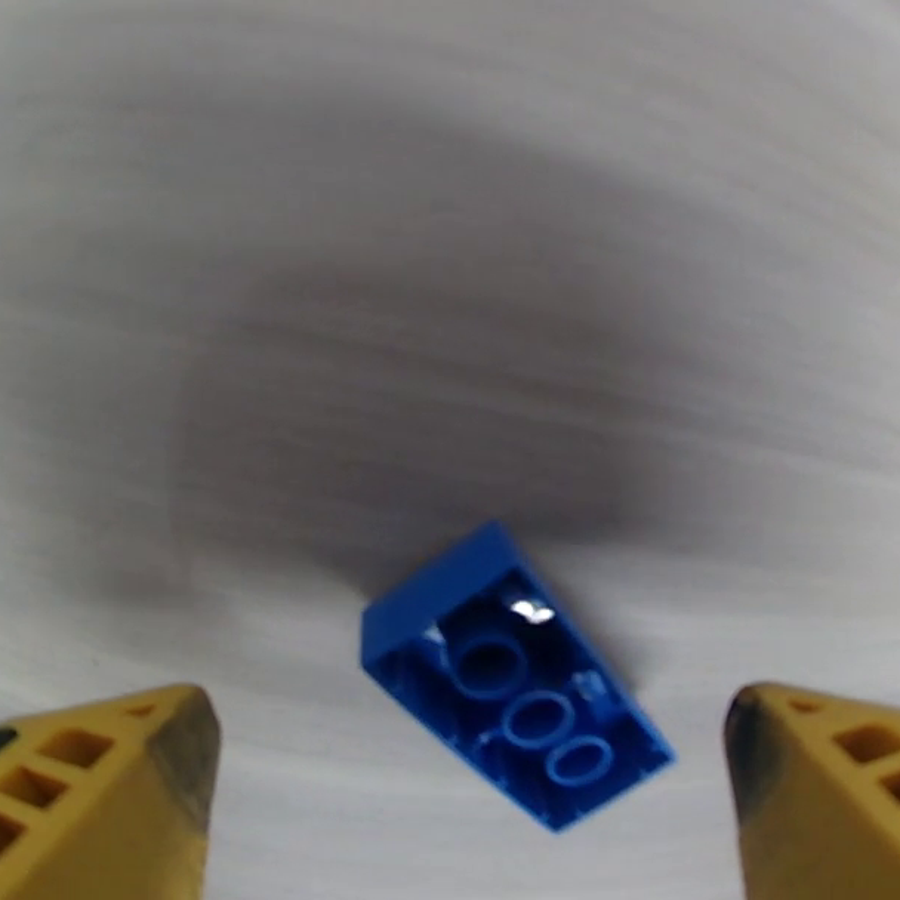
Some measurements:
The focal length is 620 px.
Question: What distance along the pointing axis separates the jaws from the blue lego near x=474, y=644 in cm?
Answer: 1.2 cm

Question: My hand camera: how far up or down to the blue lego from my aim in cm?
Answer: up by 0.8 cm

